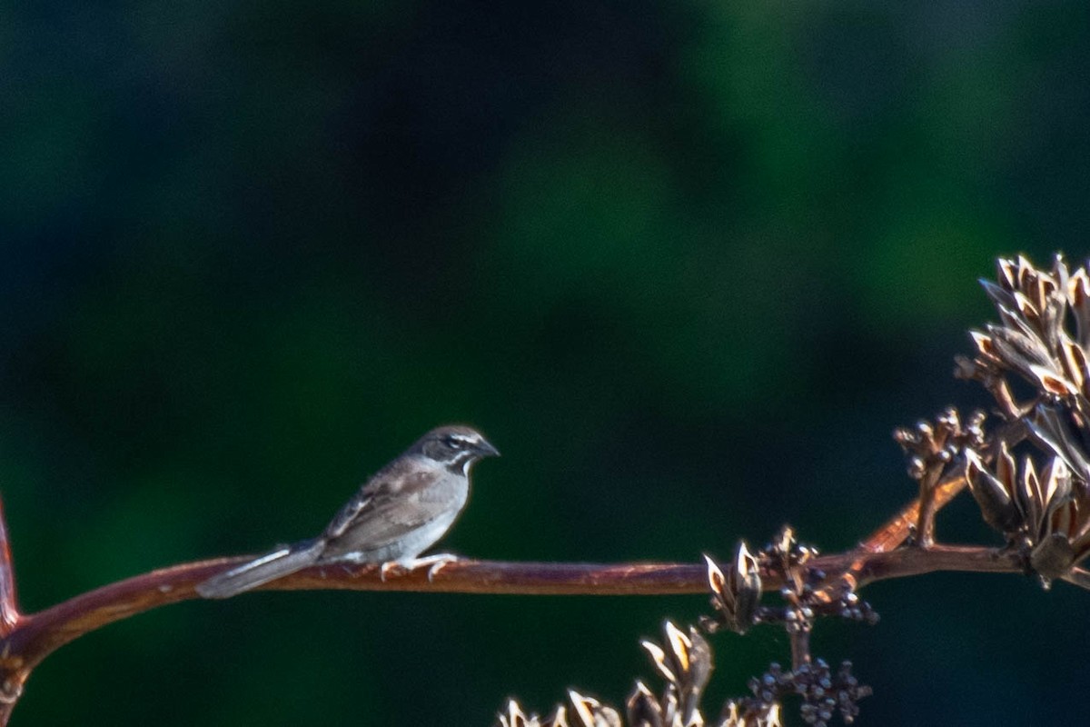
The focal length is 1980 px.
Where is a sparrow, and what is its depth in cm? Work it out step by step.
Location: (381, 515)
Endpoints: (203, 596), (497, 453)
Apparent size = sqrt((497 - 203)^2 + (596 - 453)^2) = 327 px
True size: about 14.1 cm
Distance from the camera = focal length * true size / apparent size = 1980 * 14.1 / 327 = 85.4 cm
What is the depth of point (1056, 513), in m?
0.449
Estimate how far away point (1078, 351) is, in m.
0.464
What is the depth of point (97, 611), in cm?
54.7
